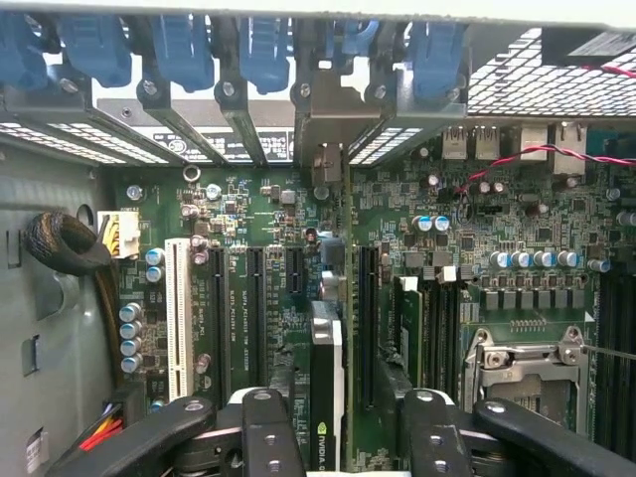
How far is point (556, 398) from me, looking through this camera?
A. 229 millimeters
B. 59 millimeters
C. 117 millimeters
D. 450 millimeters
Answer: A
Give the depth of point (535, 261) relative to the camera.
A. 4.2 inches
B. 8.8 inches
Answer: B
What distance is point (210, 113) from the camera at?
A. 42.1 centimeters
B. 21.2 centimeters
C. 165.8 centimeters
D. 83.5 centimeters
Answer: B
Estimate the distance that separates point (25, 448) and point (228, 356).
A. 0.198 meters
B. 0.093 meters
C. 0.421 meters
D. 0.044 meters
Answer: B
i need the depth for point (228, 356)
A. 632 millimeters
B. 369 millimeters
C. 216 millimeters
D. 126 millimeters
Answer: C
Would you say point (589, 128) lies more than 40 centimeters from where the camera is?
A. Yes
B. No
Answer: B
